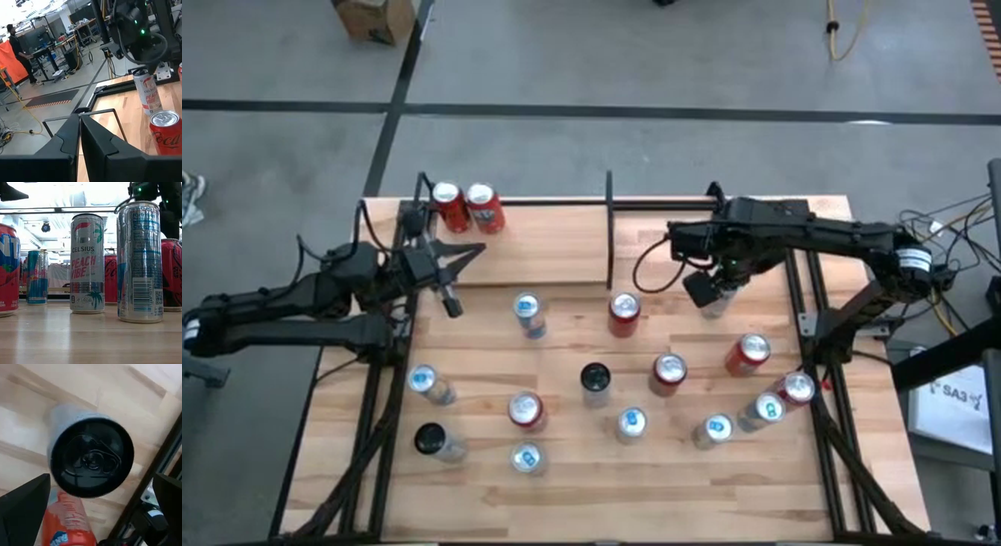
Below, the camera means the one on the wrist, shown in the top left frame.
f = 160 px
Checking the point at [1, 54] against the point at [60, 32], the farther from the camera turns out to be the point at [60, 32].
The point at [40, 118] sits 9.7 ft from the camera.
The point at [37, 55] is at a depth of 14.5 ft.
